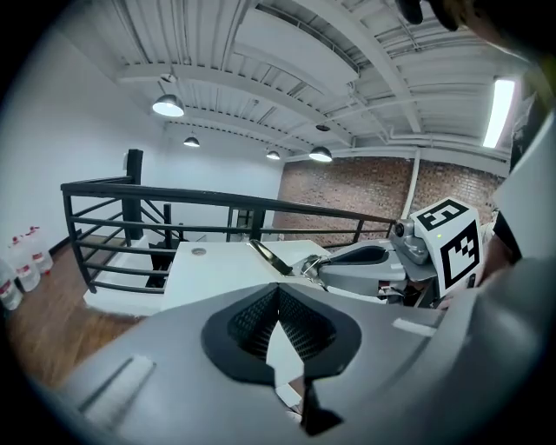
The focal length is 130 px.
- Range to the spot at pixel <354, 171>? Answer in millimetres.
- Depth: 3146 millimetres.
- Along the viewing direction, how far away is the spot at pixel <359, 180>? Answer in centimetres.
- Somewhere near 303.7 centimetres.
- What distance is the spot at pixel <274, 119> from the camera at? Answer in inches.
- The camera is 125.0 inches from the spot at pixel <274, 119>.
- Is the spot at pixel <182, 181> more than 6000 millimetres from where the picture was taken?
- No
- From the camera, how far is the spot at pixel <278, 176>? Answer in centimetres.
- Approximately 629.1 centimetres.
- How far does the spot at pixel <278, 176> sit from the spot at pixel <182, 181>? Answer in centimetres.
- Somewhere around 426.4 centimetres.
